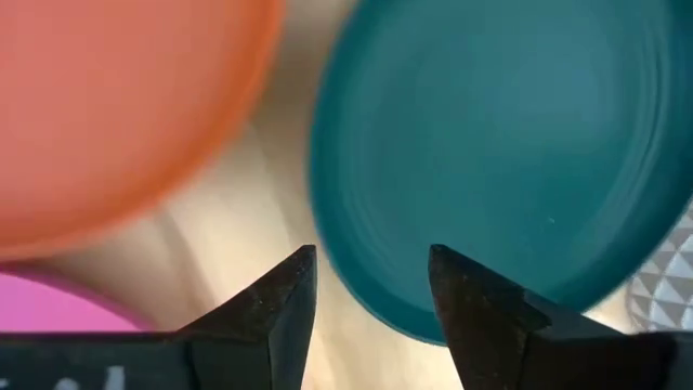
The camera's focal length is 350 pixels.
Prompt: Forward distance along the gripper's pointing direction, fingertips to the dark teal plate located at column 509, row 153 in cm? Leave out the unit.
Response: 6.7

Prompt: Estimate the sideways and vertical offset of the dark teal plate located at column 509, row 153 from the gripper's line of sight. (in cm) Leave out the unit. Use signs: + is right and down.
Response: (6.8, -1.7)

